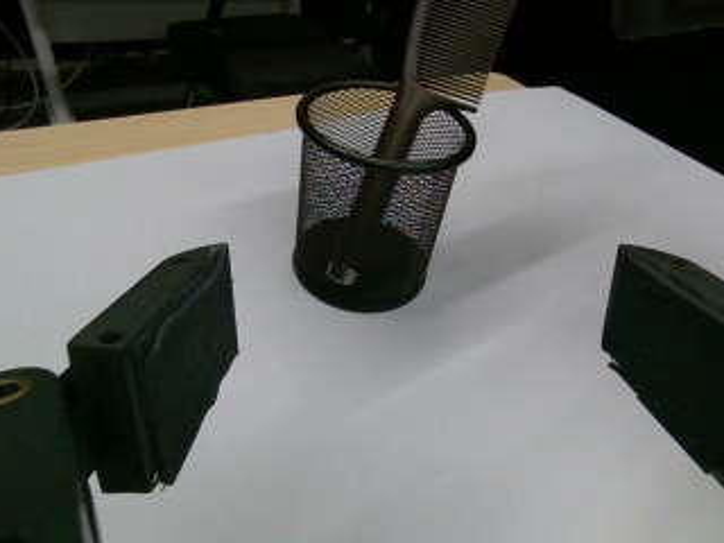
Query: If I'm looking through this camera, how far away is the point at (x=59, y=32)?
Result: 138.4 cm
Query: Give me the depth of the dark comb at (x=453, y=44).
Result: 25.4 cm
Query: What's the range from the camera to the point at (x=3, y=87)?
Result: 163.4 cm
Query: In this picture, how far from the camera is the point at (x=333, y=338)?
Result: 26.0 cm
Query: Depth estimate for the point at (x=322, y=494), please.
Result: 19.9 cm
